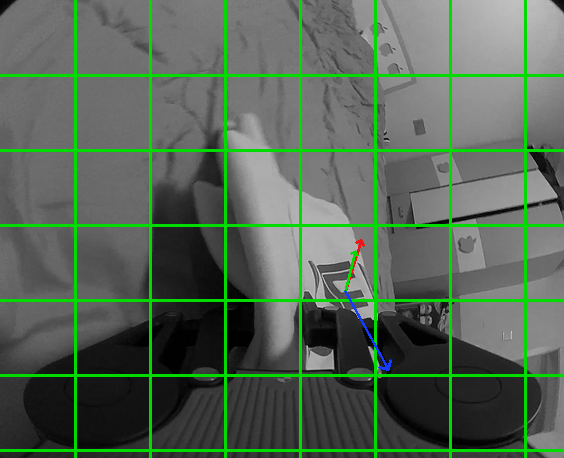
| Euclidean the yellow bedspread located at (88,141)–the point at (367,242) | 0.58 meters |
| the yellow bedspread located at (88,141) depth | 0.10 meters |
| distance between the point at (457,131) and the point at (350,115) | 1.69 meters |
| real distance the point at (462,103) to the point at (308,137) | 2.05 meters |
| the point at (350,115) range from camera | 0.82 meters |
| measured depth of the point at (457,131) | 1.79 meters |
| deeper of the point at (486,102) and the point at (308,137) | the point at (486,102) |
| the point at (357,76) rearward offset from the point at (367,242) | 0.45 meters |
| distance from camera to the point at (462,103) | 1.56 meters |
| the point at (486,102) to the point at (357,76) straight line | 1.43 meters |
